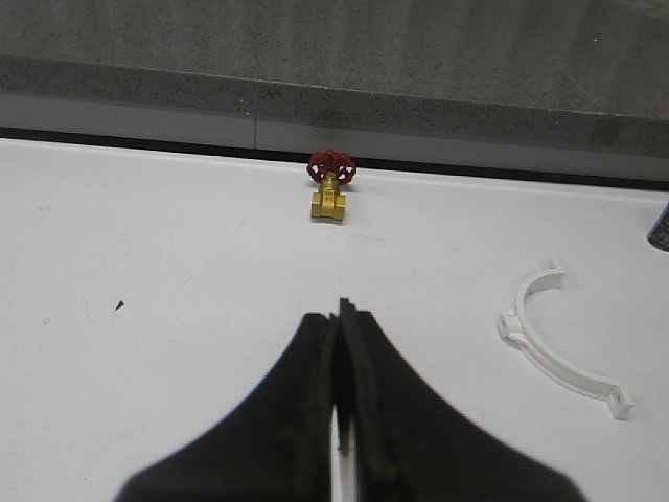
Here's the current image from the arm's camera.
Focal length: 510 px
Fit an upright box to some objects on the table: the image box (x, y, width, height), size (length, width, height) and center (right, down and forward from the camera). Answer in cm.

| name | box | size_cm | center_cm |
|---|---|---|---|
| white curved plastic part | [498, 259, 135, 160] | [13.9, 7.4, 1.7] | [17.1, 6.8, 41.9] |

